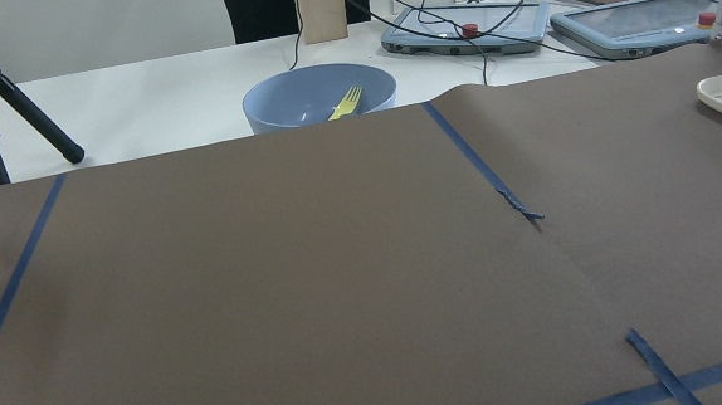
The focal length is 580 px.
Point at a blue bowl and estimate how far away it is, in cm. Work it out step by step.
Position in the image: (301, 96)
Edges: (243, 109), (393, 77)
Size in pixels = sqrt((393 - 243)**2 + (109 - 77)**2) = 153 px
Physical size ~ 19.4 cm
Distance = focal length * physical size / size in pixels = 580 * 19.4 / 153 = 73.5 cm
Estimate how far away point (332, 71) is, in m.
0.811
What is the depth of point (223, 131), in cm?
88.6
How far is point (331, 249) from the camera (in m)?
0.443
